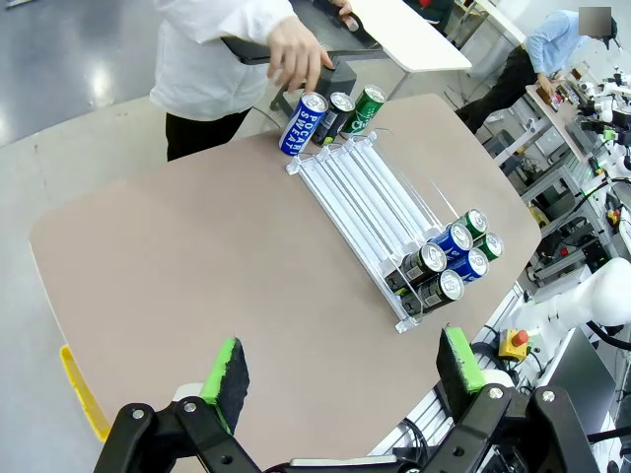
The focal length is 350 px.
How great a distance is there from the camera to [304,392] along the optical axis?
52.0cm

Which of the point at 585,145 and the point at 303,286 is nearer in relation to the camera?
the point at 303,286

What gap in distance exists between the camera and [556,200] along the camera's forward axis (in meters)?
2.458

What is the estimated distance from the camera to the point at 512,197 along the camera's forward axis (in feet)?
3.288

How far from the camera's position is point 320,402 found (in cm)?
52.4

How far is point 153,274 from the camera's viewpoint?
49.9 centimetres

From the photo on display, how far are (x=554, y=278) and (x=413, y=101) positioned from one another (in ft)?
6.649

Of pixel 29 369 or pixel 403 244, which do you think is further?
pixel 29 369

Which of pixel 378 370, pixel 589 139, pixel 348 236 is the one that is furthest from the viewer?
pixel 589 139

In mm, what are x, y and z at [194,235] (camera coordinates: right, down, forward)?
(-206, -30, 551)

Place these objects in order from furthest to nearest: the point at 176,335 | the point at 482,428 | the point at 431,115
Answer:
the point at 431,115, the point at 176,335, the point at 482,428

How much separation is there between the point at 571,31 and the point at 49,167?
2.963m

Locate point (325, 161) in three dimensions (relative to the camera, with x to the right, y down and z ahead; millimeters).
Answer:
(8, -193, 724)

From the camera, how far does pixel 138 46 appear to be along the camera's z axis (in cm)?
181.9

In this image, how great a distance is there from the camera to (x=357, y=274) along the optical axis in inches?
25.48

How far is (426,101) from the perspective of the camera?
102.6cm

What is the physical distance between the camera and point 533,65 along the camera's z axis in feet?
5.395

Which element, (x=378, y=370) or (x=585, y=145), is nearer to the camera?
(x=378, y=370)

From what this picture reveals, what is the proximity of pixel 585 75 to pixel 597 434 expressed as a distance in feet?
12.152

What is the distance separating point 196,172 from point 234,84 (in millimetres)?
242

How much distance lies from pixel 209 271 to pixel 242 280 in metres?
0.054

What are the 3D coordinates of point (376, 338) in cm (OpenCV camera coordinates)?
(9.5, 14.9, 60.9)

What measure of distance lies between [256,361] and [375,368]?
20.6 centimetres
